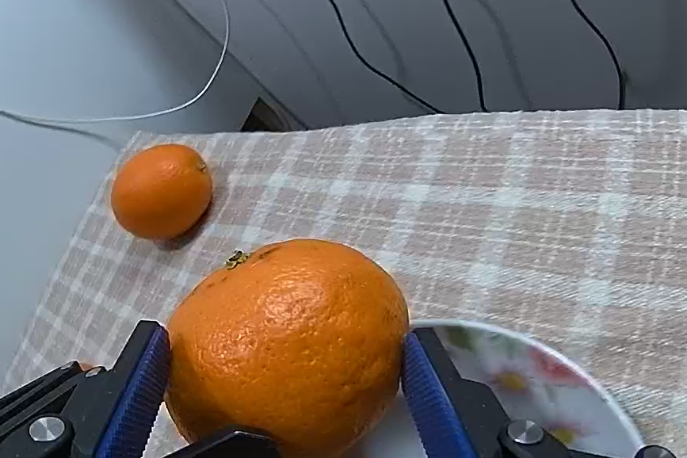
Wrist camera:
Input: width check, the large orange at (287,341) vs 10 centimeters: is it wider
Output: Nope.
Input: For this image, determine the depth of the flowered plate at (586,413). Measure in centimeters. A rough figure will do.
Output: Approx. 11 centimeters.
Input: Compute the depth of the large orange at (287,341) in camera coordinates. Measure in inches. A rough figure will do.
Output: Approx. 4 inches.
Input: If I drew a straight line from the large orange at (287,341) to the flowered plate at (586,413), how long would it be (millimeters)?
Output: Approx. 92 millimeters.
